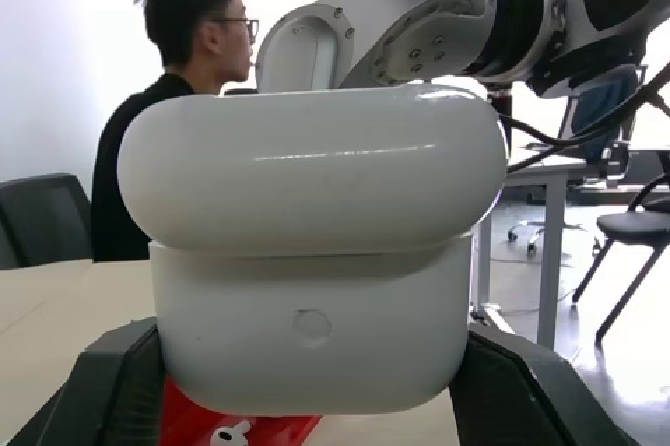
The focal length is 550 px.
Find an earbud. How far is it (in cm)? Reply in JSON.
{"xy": [228, 441], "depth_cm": 27.9}
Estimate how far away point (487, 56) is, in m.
0.296
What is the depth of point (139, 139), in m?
0.079
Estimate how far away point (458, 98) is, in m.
0.076
